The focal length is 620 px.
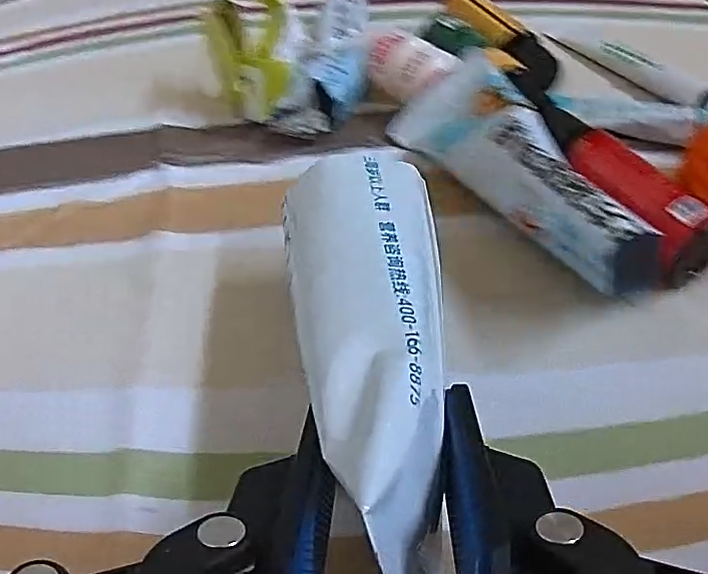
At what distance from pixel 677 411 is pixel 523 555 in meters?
0.081

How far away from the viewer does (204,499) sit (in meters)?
0.128

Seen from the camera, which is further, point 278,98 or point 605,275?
point 278,98

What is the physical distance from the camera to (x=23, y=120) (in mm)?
248

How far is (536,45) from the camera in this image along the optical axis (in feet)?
0.742

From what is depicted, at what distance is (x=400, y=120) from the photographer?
20.5 centimetres

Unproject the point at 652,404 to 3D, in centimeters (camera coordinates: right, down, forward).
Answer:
(7.2, 2.9, 13.6)

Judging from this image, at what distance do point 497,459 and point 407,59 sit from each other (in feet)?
0.520

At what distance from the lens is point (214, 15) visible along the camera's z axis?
0.214m

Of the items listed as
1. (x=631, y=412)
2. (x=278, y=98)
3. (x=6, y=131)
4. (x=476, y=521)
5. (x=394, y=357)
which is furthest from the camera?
(x=6, y=131)

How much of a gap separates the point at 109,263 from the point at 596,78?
0.678ft

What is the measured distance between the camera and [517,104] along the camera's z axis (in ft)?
0.553

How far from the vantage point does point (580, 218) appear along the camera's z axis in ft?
0.451

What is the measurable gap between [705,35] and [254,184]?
254mm

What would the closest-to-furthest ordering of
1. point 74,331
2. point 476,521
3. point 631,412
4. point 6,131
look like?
point 476,521
point 631,412
point 74,331
point 6,131

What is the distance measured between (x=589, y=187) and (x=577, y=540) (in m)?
0.094

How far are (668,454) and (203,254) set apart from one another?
0.138 meters

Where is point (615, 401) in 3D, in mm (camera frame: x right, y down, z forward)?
(63, 28, 138)

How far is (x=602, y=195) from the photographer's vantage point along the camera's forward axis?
138 mm

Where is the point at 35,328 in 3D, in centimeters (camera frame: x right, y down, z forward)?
(-9.4, 1.3, 16.4)

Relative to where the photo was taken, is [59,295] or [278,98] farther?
[278,98]

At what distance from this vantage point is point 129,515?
126mm

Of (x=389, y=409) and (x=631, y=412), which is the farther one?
(x=631, y=412)
